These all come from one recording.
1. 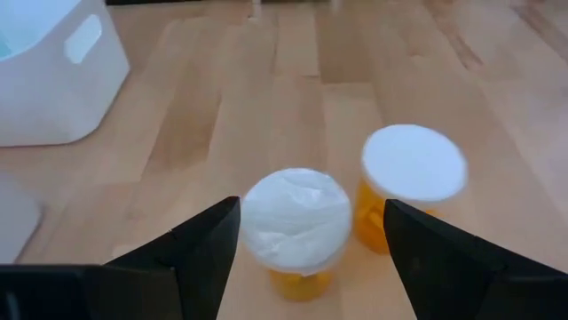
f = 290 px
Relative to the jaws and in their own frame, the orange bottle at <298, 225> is 0.6 cm to the left, 0.2 cm down and 0.6 cm back.
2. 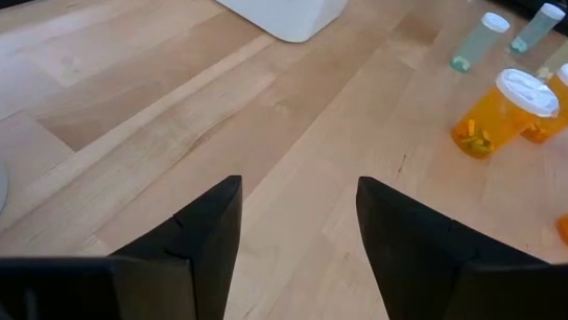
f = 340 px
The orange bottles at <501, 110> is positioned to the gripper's right.
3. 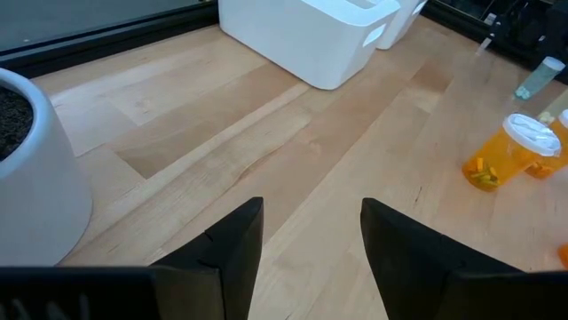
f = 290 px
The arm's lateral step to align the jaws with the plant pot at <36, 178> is 11.6 cm to the left.
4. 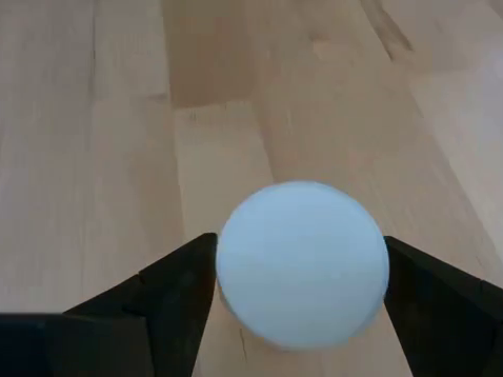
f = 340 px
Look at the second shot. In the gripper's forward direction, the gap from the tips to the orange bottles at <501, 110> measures 15.3 cm.
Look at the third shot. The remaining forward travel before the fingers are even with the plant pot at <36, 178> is 1.4 cm.
